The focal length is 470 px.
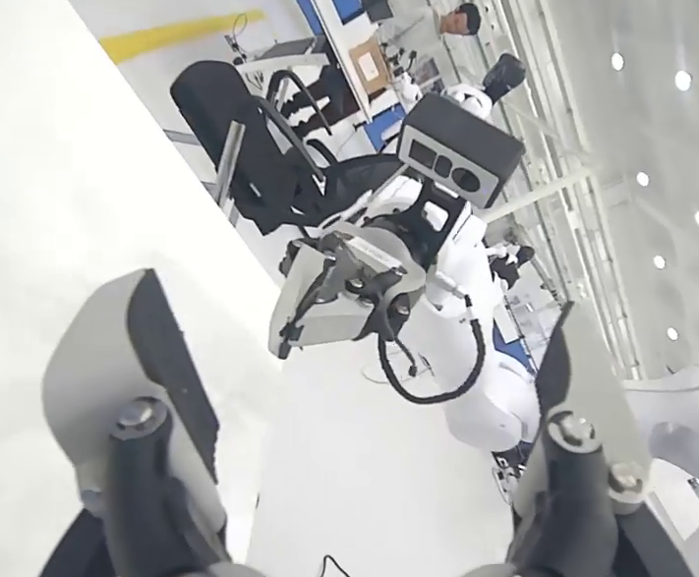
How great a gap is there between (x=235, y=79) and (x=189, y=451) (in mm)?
1489

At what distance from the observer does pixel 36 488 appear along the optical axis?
0.947ft

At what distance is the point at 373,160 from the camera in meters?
1.55

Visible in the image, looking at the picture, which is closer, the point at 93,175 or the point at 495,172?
the point at 495,172

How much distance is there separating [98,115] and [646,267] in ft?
21.37

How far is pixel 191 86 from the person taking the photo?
113.8 centimetres

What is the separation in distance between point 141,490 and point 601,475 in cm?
7.7

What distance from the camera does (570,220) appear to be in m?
5.64

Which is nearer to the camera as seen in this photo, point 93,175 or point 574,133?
point 93,175

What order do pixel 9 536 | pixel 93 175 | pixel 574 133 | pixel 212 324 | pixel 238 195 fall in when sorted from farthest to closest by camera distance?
pixel 574 133 > pixel 238 195 > pixel 212 324 > pixel 93 175 > pixel 9 536

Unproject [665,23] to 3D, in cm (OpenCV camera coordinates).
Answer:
(283.5, -240.2, 403.7)

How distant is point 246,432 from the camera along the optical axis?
0.51 m

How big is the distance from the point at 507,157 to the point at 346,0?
548.0 centimetres

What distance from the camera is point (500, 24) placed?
207.06 inches

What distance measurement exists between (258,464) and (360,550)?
181.8 centimetres

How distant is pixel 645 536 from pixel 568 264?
635.6 cm

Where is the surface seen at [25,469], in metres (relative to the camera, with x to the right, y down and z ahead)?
(-0.201, 0.112, 0.287)

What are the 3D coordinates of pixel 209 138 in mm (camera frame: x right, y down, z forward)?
(-339, -367, 1152)

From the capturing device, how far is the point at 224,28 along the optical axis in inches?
126.65

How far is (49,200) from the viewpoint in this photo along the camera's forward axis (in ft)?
1.31

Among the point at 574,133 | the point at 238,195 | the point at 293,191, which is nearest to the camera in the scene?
the point at 238,195

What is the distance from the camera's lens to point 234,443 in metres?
0.48

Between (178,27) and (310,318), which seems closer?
(310,318)
